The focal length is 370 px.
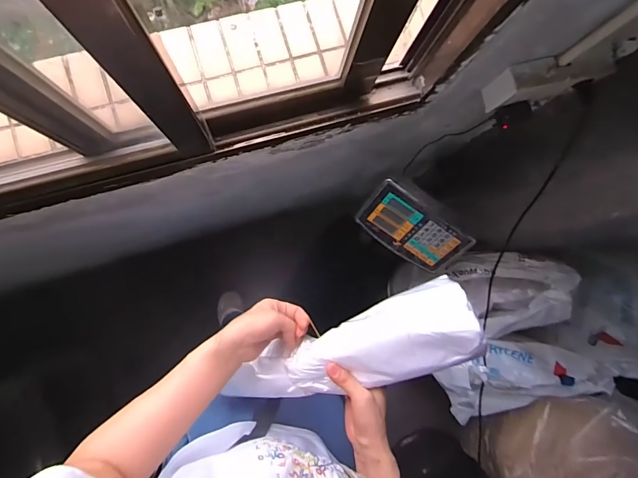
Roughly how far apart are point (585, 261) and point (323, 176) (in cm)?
85.2

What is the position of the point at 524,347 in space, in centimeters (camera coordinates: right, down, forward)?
(54.2, 28.7, 97.4)

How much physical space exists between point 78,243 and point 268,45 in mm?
636

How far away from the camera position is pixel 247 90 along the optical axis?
24.04 inches

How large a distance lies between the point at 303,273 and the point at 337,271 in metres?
0.12

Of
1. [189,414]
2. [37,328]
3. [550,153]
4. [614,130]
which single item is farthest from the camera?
[37,328]

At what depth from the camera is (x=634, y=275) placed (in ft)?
3.40

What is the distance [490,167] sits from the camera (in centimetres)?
103.6

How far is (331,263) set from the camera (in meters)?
1.30

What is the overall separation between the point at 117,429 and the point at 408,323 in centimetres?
35.5

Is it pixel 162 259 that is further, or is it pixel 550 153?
pixel 162 259

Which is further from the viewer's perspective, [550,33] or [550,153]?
[550,153]

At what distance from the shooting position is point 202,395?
44.5 centimetres

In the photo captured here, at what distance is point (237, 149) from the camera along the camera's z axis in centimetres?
58.7

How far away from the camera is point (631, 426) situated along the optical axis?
911 mm

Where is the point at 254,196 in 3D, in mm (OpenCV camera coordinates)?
(-196, -129, 1123)

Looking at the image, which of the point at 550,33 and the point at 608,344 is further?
the point at 608,344

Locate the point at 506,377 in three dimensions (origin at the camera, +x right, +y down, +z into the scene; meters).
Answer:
(0.472, 0.348, 0.929)

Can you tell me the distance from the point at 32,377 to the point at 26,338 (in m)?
0.10

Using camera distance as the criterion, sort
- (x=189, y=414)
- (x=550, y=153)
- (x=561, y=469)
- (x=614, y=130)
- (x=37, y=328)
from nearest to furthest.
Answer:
1. (x=189, y=414)
2. (x=614, y=130)
3. (x=550, y=153)
4. (x=37, y=328)
5. (x=561, y=469)

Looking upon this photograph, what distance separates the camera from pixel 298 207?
1201 mm

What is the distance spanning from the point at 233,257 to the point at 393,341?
85.3 cm

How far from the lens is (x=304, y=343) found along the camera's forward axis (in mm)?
505
